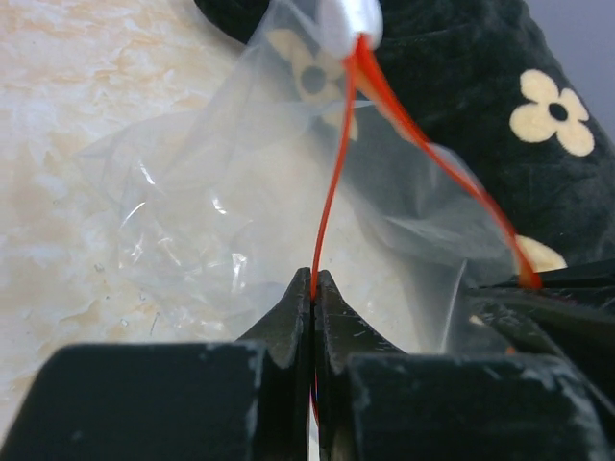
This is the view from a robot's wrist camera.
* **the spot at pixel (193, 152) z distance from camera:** 38 cm
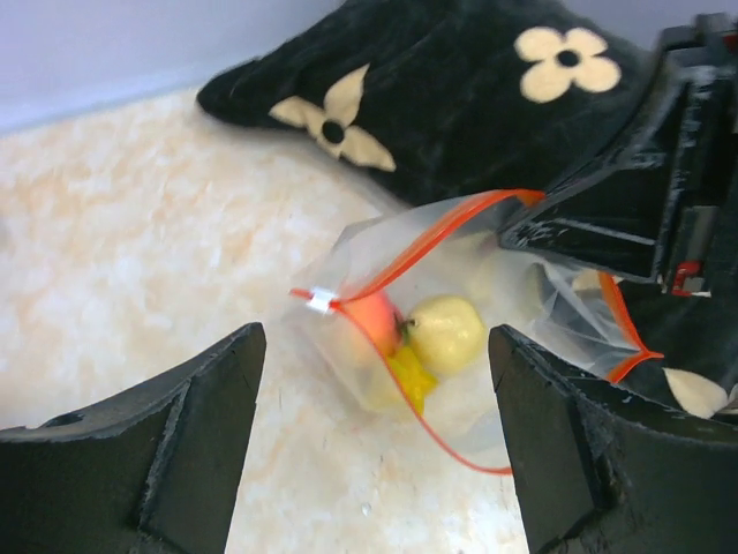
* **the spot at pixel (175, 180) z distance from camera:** 51 cm
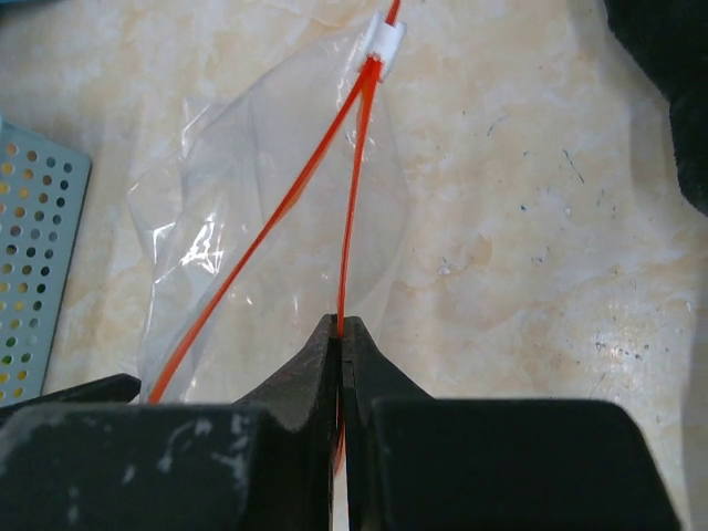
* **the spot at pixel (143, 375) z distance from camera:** 35 cm
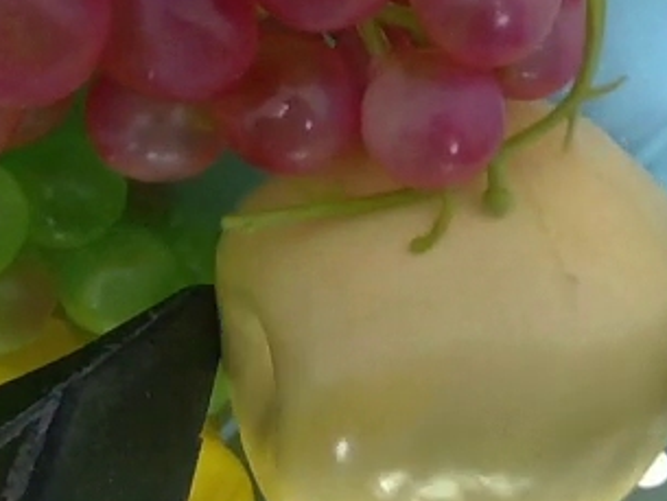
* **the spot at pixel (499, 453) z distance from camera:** 12 cm
